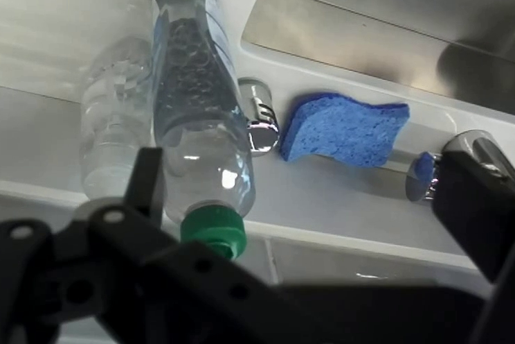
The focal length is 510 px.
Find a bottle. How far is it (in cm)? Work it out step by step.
Location: (202, 139)
Edges: (153, 121), (241, 109)
Span in the image = √((241 − 153)² + (121 − 109)²) = 89 px
Physical span ≈ 4.7 cm
Distance = focal length × physical span ÷ span in the image = 510 × 4.7 ÷ 89 = 26.9 cm
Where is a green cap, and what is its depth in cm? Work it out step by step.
Location: (211, 225)
Edges: (185, 217), (246, 239)
Span in the image = √((246 − 185)² + (239 − 217)²) = 65 px
Physical span ≈ 2.9 cm
Distance = focal length × physical span ÷ span in the image = 510 × 2.9 ÷ 65 = 22.8 cm
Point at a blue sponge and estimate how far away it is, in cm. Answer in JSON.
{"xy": [343, 129], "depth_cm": 47.2}
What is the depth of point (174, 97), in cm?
27.4
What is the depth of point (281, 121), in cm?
47.6
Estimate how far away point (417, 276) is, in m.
0.452
